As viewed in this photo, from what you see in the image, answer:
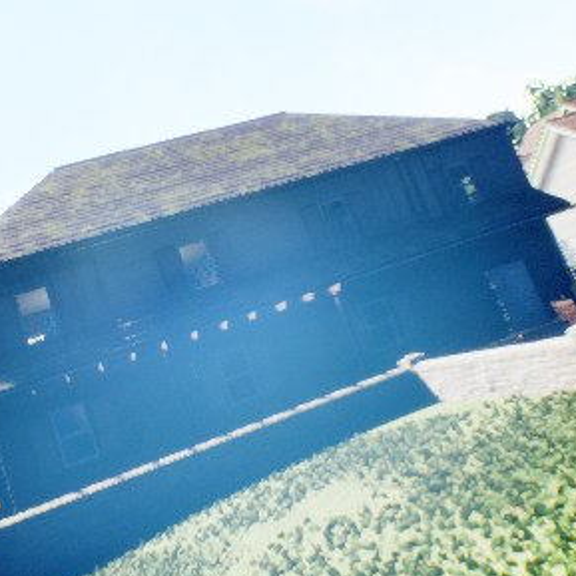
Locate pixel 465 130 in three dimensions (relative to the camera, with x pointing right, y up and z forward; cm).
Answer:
(599, 559, 2387)

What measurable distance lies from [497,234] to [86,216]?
1398 centimetres

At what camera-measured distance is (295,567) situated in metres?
7.69

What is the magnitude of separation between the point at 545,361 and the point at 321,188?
36.4 ft

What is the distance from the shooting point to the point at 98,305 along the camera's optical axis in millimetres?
17852

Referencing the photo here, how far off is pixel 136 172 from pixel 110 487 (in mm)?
13068

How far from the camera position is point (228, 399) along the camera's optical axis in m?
18.7

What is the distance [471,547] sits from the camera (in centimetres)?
668

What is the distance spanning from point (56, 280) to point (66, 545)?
807 centimetres

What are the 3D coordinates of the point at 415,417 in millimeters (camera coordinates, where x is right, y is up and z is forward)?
(2452, -2628, 13805)

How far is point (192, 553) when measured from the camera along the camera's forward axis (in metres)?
10.1

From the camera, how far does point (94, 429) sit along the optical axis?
673 inches

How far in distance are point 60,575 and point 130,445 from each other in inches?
238

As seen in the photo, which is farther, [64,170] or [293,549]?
[64,170]

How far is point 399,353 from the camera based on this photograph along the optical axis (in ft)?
69.4

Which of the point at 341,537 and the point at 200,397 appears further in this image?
the point at 200,397

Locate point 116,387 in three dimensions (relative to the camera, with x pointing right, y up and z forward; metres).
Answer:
(-4.93, -2.82, 17.58)

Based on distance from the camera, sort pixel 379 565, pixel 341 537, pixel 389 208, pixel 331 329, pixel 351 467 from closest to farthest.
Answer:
pixel 379 565 < pixel 341 537 < pixel 351 467 < pixel 331 329 < pixel 389 208

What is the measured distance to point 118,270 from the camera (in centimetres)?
1829

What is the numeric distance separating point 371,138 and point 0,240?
13.5 meters

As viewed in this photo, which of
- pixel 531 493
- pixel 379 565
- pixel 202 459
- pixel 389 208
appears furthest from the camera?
pixel 389 208

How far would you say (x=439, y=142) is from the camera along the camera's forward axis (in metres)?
22.9
